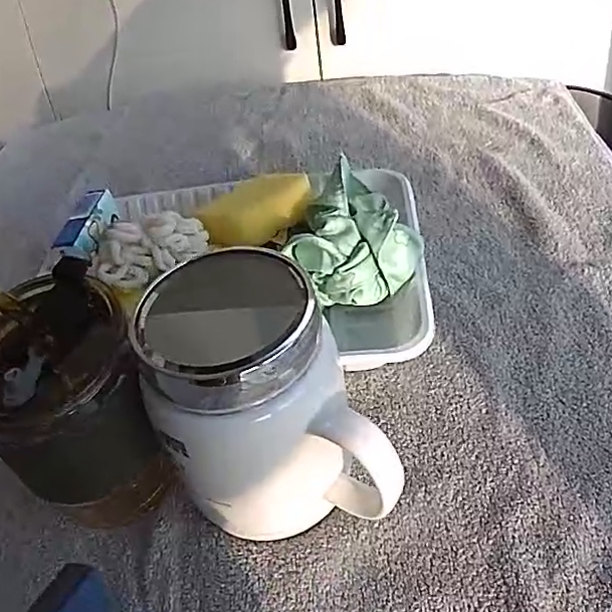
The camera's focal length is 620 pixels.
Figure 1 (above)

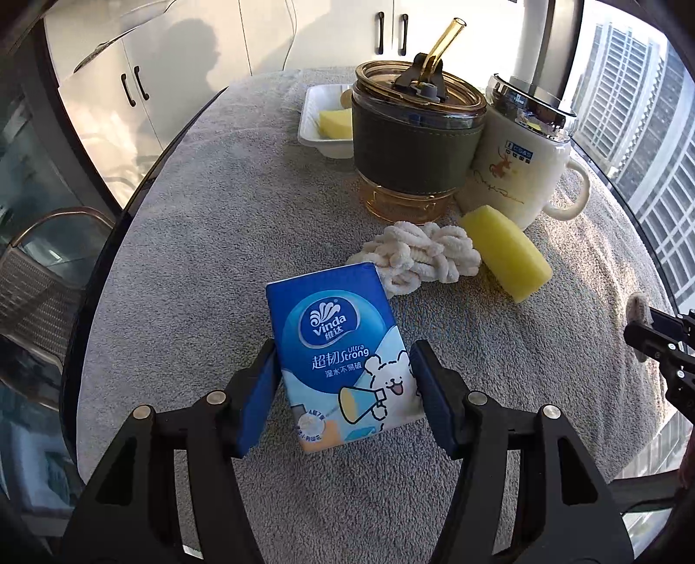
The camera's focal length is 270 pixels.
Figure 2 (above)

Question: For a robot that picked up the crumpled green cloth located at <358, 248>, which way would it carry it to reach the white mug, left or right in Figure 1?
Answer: left

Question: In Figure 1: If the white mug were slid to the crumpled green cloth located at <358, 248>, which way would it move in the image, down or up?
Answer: up

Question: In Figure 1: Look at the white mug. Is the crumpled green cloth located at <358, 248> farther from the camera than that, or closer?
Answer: farther

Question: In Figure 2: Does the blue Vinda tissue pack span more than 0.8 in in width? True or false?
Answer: True

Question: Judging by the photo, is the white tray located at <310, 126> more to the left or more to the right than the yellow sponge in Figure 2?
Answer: left

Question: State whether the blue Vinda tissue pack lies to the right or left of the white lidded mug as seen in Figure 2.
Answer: left

